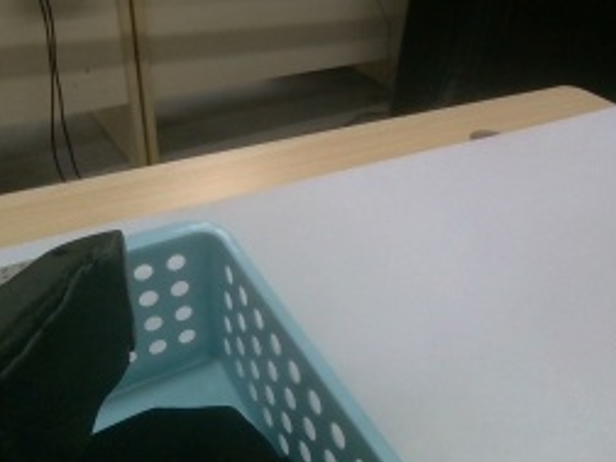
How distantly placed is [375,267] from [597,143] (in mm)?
331

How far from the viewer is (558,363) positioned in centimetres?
30.5

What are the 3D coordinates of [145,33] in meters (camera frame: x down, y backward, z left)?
(-0.511, -1.364, 0.419)

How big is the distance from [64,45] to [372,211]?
3.765 feet

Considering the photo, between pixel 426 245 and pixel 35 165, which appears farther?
pixel 35 165

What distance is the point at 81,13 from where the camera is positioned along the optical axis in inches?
49.09

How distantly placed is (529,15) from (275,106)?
37.42 inches

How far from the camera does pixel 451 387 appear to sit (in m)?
0.287

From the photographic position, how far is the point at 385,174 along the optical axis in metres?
0.454

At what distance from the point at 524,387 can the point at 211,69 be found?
4.631 feet

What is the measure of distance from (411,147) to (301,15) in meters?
1.193

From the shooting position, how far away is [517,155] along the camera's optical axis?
0.500 meters

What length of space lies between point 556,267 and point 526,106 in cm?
34.8

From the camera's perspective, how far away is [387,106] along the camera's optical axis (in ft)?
6.859

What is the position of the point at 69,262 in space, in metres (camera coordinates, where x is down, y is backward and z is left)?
(0.005, -0.080, 0.035)

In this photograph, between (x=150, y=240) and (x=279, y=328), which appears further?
(x=150, y=240)

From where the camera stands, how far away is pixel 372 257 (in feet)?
1.202

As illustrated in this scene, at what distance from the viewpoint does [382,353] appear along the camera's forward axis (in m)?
0.302

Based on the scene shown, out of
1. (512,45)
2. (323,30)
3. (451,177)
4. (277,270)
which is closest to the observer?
(277,270)

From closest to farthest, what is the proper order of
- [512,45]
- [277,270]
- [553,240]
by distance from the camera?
[277,270] → [553,240] → [512,45]

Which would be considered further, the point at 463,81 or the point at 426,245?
the point at 463,81

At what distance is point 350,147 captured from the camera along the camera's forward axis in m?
0.532

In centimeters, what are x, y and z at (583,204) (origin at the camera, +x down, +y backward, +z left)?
(-2.3, -44.3, -23.4)
